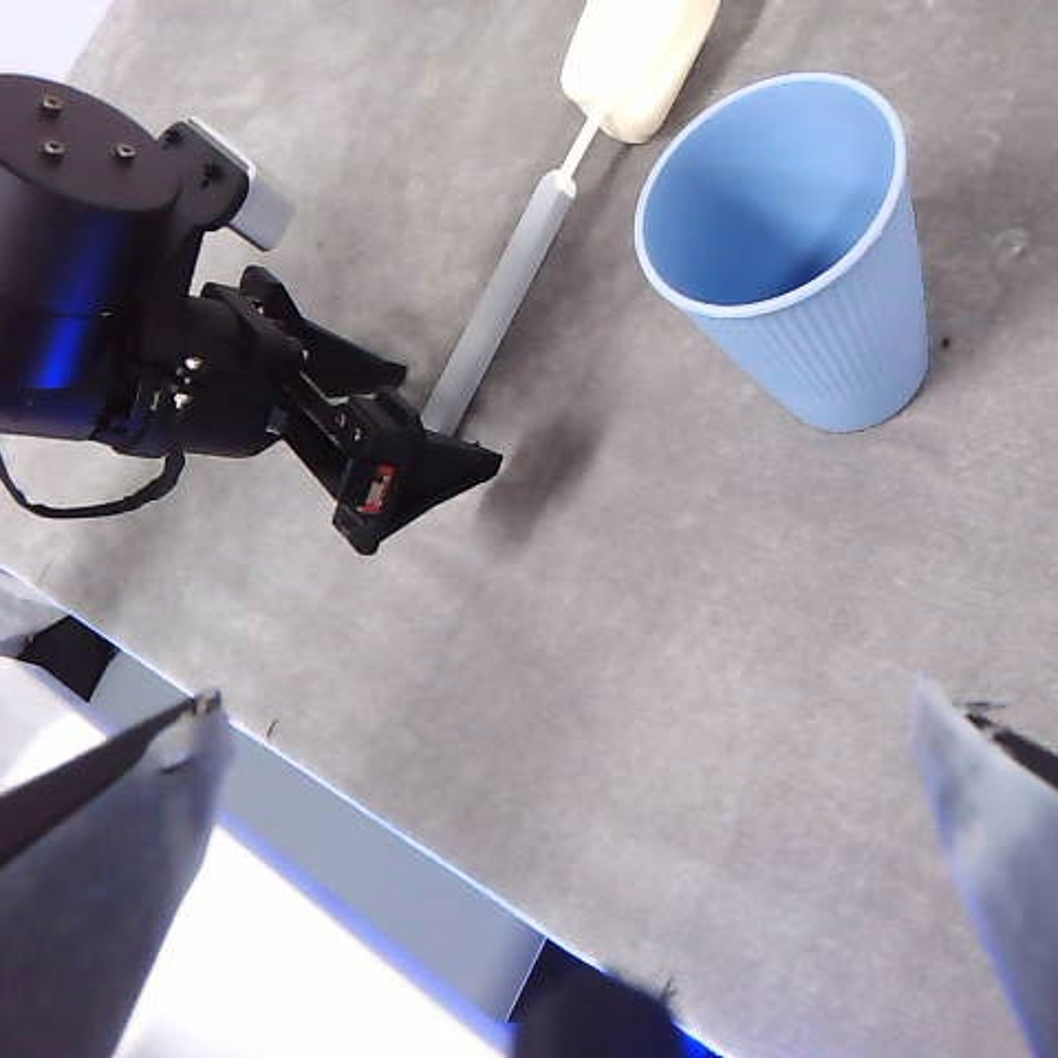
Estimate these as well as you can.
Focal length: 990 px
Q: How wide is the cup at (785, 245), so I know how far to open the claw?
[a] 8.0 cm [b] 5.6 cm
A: [a] 8.0 cm
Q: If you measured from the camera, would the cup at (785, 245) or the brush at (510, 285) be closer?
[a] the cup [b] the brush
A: [a] the cup
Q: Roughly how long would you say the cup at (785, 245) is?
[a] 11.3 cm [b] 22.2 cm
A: [a] 11.3 cm
